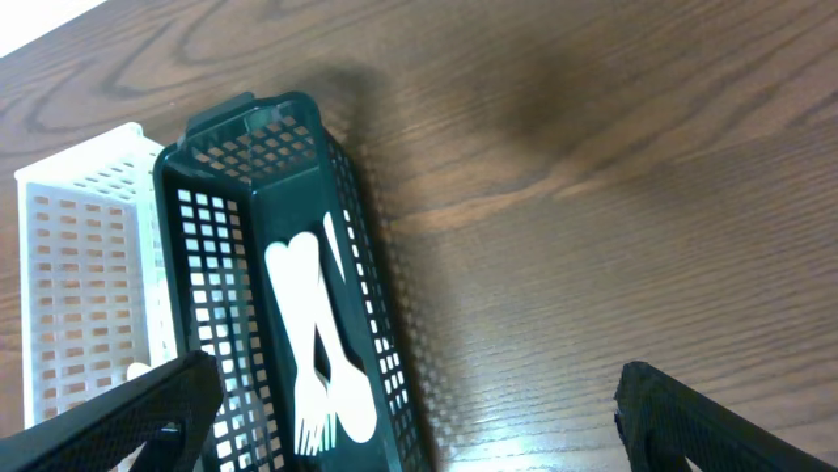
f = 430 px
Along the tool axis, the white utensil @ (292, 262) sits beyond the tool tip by 8.5in.
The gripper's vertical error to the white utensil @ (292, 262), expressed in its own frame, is 3.3in down.
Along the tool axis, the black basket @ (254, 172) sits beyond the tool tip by 9.7in.
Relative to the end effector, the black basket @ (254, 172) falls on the left.
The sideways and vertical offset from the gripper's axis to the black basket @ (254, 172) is 5.0in left and 0.9in down.
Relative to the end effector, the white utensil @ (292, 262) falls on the left.
